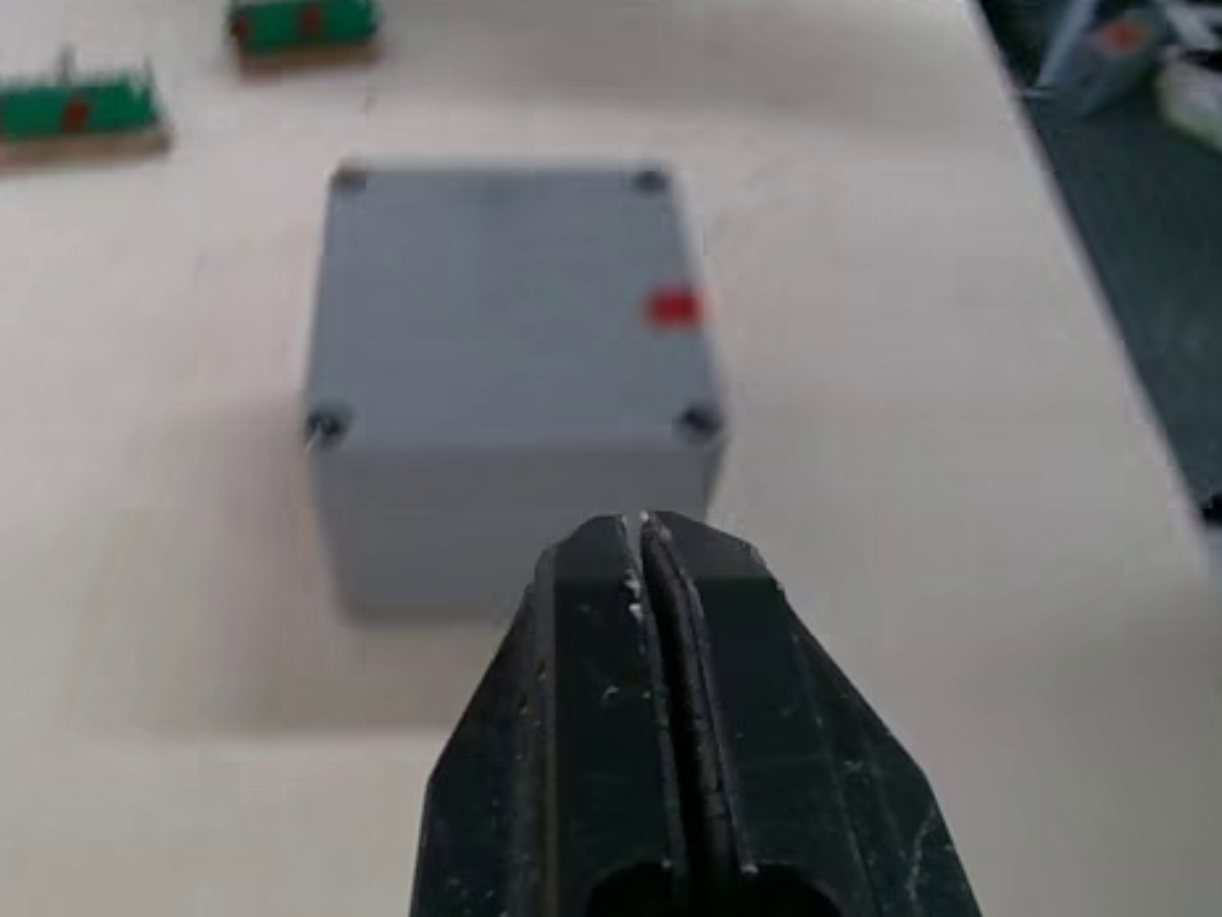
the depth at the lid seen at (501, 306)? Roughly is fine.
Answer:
~19 centimeters
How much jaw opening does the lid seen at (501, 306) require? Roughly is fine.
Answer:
~7 centimeters
